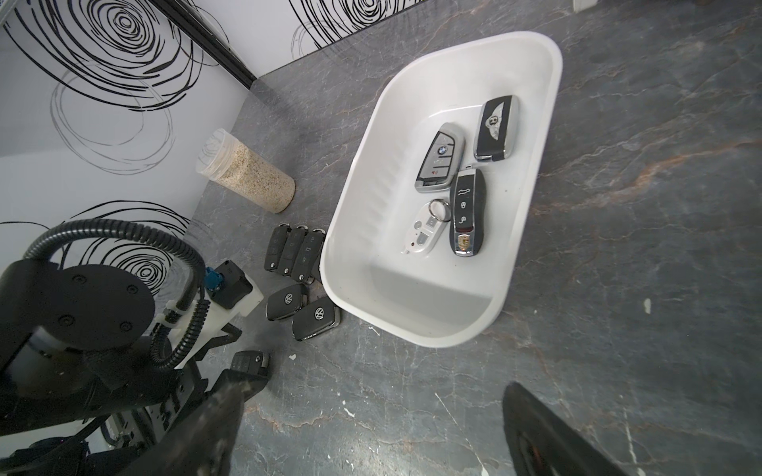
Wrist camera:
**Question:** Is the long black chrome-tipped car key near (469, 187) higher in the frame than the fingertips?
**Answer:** yes

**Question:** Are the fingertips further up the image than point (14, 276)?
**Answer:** no

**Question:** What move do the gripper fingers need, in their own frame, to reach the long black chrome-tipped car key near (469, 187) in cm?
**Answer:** 8.6 cm to the right / 1.7 cm up / 17.3 cm forward

